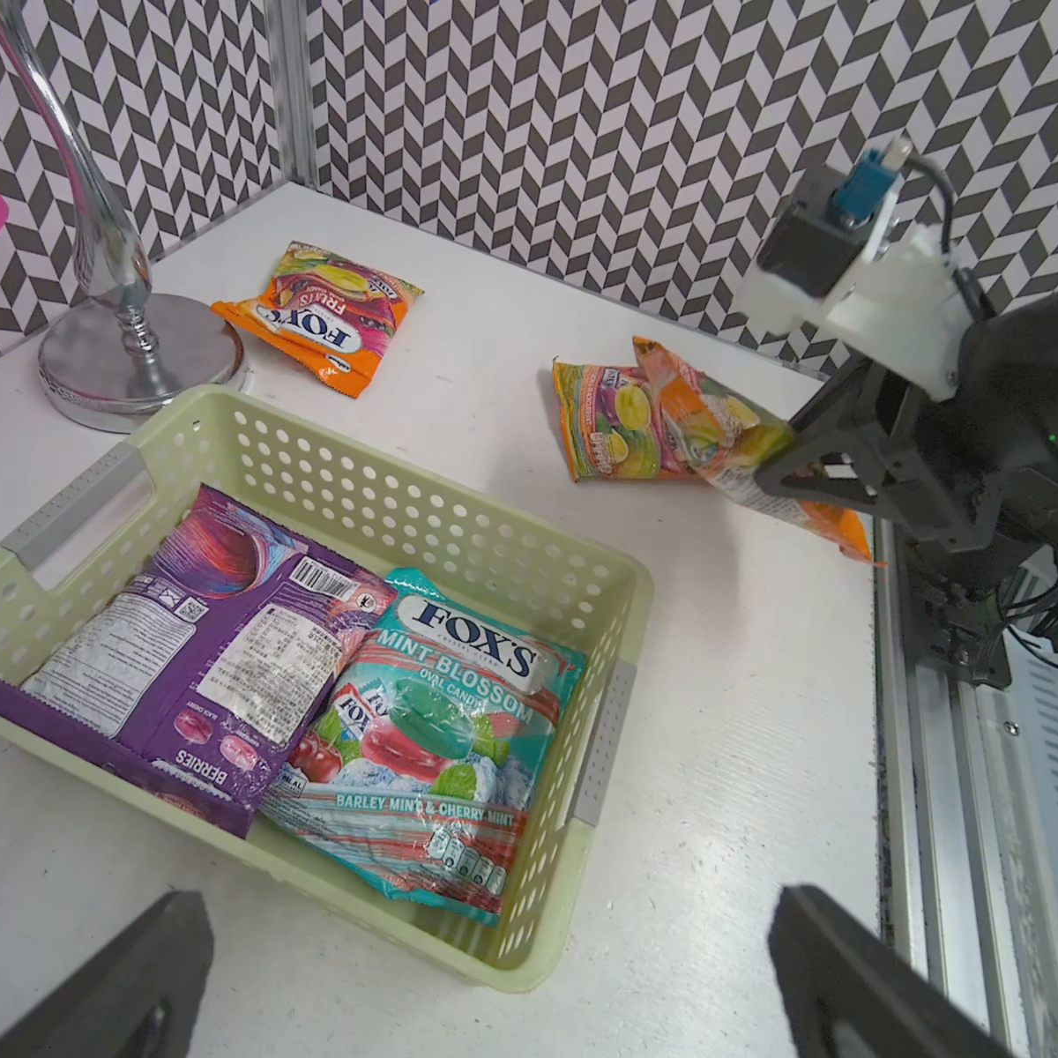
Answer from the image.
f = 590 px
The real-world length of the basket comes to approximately 303 millimetres.
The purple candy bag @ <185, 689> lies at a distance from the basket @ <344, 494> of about 149 millimetres.
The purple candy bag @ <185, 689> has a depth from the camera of 295 millimetres.
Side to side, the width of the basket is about 211 millimetres.
